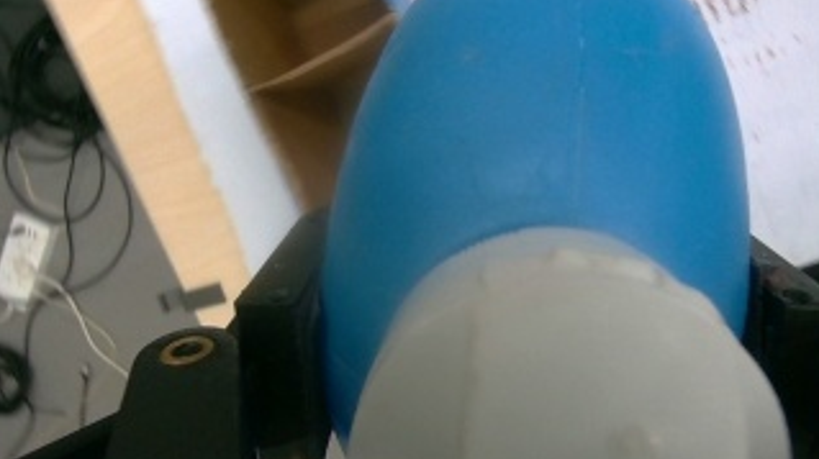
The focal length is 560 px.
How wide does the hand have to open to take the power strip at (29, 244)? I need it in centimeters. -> 9.3
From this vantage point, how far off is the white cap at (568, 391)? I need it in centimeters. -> 5.0
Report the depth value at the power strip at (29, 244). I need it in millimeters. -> 1243
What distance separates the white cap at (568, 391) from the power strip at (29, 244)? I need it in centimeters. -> 153.7
